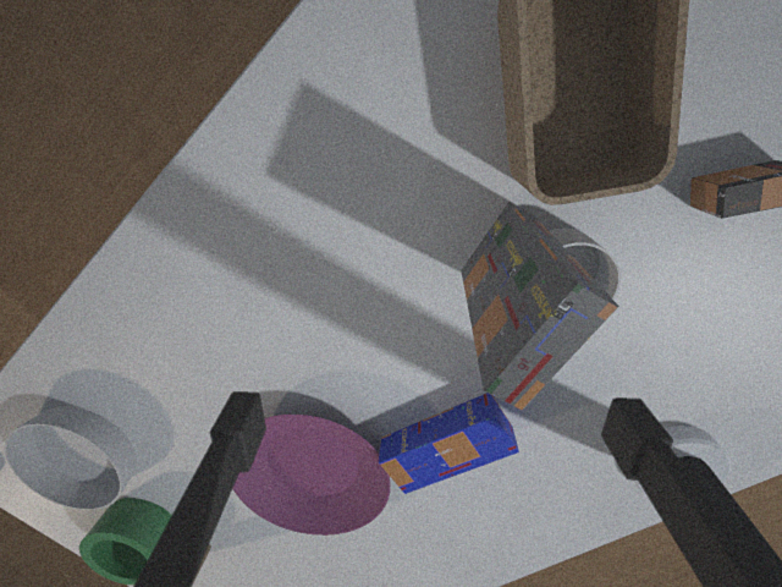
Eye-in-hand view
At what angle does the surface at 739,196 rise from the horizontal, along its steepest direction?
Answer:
About 0°
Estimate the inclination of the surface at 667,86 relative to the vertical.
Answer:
About 1°
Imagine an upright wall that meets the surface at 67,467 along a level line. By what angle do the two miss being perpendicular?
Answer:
About 1°
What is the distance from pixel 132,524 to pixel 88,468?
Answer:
About 3.5 in
